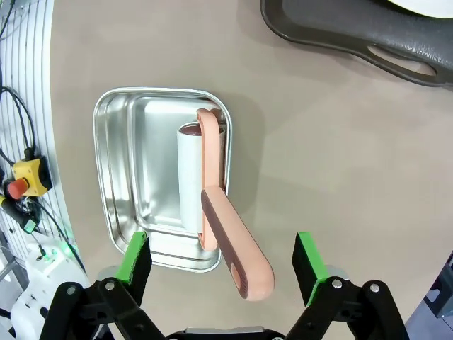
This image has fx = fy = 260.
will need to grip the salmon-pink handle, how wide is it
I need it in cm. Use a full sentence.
The breadth of the salmon-pink handle is about 2.1 centimeters.

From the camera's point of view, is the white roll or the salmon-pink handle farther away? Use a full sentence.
Of the salmon-pink handle and the white roll, the camera is farther from the white roll.

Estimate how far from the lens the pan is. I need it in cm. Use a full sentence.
The z-distance from the camera to the pan is 26.7 centimeters.

